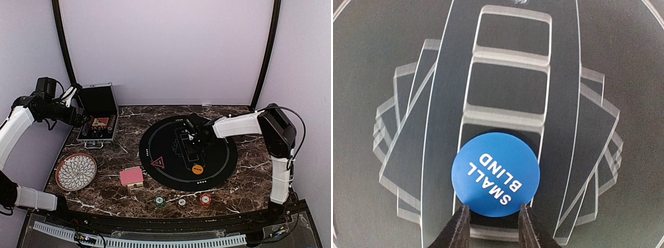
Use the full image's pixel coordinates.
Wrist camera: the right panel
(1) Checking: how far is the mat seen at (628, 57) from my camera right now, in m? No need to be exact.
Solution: Its depth is about 0.10 metres.
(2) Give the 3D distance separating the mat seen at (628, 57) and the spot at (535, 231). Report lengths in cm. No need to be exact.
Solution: Close to 13 centimetres.
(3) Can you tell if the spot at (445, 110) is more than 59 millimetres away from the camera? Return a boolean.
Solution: True
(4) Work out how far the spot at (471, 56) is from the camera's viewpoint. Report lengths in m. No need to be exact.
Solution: Around 0.10 metres.
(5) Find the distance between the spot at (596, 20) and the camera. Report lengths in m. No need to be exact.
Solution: 0.10 metres, roughly.
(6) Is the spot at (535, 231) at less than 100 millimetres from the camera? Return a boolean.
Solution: True
